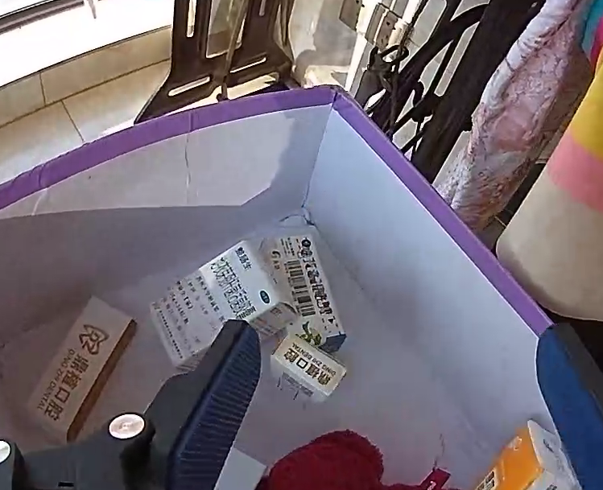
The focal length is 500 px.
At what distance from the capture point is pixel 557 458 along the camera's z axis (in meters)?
0.19

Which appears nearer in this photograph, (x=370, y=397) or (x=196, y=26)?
(x=370, y=397)

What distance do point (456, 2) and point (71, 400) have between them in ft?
1.87

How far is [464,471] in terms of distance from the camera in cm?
25.4

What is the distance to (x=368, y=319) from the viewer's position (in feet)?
1.01

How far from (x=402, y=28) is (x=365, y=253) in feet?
2.07

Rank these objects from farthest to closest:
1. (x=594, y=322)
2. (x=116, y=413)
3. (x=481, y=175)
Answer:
(x=481, y=175), (x=116, y=413), (x=594, y=322)

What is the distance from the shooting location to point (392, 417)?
0.27 meters

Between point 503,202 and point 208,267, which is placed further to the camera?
point 503,202

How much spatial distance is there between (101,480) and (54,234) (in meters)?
0.19

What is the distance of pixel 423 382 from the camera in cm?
28.7

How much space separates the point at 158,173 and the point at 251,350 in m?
0.16

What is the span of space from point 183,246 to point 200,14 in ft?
2.09

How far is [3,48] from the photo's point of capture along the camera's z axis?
879 mm

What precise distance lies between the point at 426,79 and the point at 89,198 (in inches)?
20.28

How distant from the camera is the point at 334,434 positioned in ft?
0.81

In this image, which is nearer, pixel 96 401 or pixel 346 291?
pixel 96 401

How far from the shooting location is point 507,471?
19.7cm

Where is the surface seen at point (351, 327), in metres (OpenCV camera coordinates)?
(0.030, 0.051, 0.301)

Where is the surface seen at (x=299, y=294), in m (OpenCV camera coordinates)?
(-0.001, 0.028, 0.285)

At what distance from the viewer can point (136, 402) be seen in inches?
9.96

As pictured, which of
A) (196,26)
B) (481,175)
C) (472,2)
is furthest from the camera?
(196,26)

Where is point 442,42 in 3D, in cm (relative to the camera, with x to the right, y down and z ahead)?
(14.6, -21.8, 48.6)
